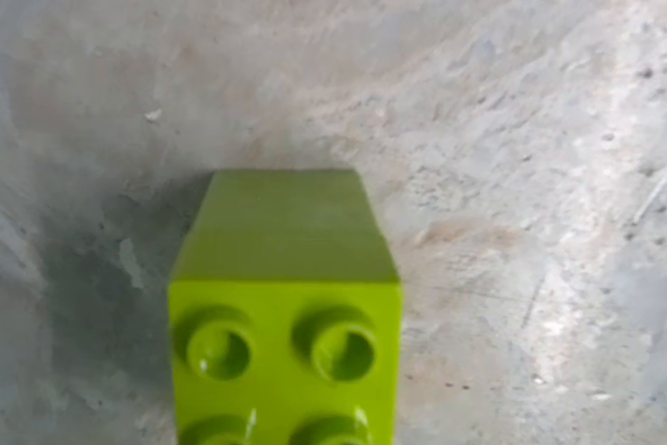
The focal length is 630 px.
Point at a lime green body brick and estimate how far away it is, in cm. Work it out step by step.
Location: (287, 294)
Edge pixels: (171, 345), (399, 331)
Size in the image = sqrt((399 - 171)^2 + (345 - 331)^2) = 228 px
Real size ≈ 3.0 cm
Depth = focal length * real size / size in the image = 630 * 3.0 / 228 = 8.3 cm
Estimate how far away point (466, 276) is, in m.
0.144
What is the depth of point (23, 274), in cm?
14.3
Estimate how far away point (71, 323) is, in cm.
14.8
